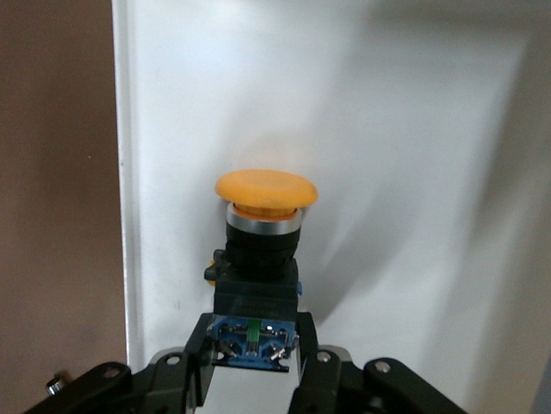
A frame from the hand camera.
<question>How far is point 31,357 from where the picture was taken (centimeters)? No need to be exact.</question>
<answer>42</answer>
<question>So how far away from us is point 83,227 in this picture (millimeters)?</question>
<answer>374</answer>
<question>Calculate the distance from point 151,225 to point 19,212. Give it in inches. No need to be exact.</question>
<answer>13</answer>
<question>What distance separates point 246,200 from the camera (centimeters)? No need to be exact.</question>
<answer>12</answer>
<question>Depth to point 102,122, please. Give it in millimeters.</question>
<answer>341</answer>
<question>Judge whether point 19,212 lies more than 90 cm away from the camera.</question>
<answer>No.</answer>
